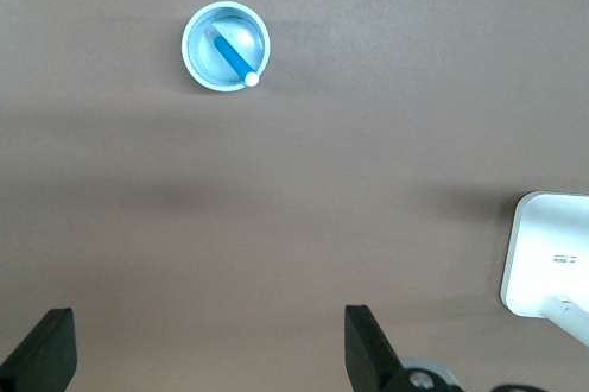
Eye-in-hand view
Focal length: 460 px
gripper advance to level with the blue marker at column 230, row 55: 33.5 centimeters
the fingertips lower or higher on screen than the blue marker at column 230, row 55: lower
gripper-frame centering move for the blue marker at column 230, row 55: right by 0.4 centimeters, up by 12.0 centimeters
